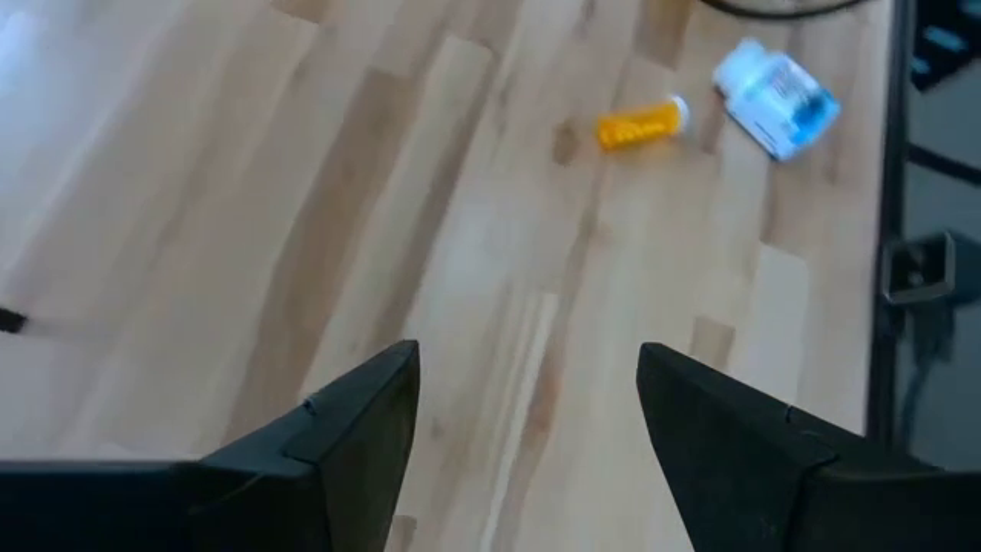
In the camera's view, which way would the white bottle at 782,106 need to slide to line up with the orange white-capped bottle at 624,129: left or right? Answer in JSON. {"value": "left"}
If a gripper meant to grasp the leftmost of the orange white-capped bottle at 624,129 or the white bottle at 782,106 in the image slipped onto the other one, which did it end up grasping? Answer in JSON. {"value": "the white bottle"}
